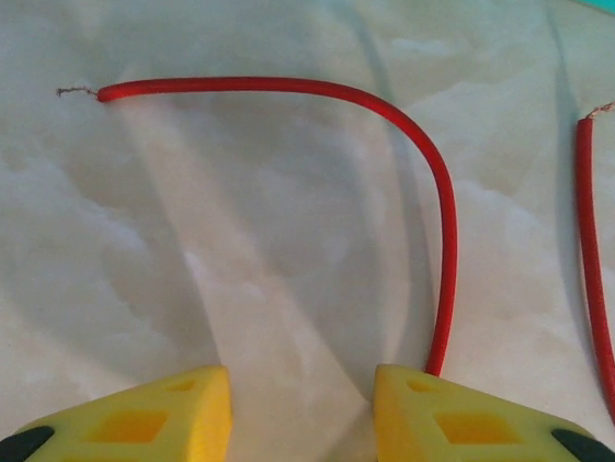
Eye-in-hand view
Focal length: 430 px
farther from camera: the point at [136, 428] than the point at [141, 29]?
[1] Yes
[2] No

[2]

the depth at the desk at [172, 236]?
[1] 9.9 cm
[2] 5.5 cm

[1]

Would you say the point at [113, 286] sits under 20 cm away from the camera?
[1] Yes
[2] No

[1]

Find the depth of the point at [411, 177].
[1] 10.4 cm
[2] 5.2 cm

[1]

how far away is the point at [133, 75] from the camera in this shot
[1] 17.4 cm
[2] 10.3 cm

[2]

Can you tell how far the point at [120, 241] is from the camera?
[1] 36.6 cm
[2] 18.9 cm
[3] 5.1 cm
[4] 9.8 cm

[4]

